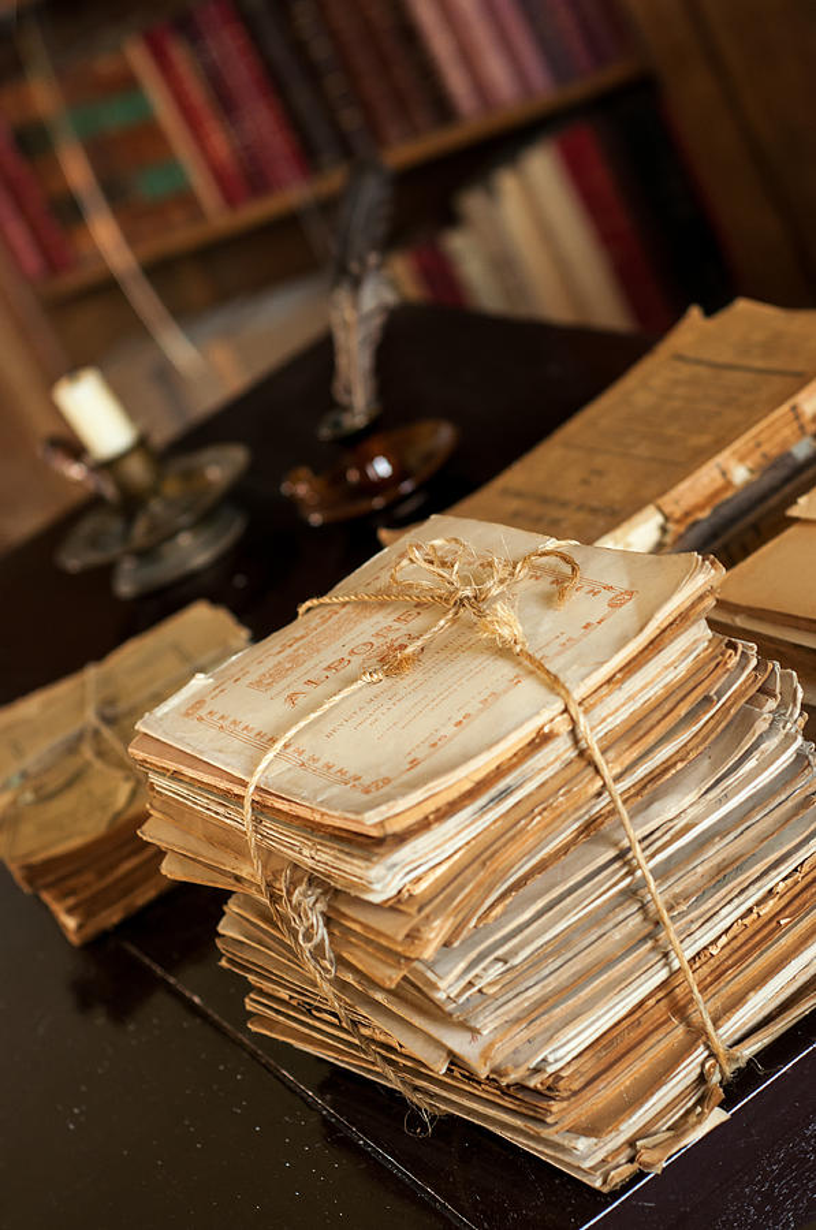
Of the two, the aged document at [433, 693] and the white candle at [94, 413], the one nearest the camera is the aged document.
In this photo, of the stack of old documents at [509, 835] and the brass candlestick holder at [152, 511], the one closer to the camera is the stack of old documents.
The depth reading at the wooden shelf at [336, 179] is 2.3 m.
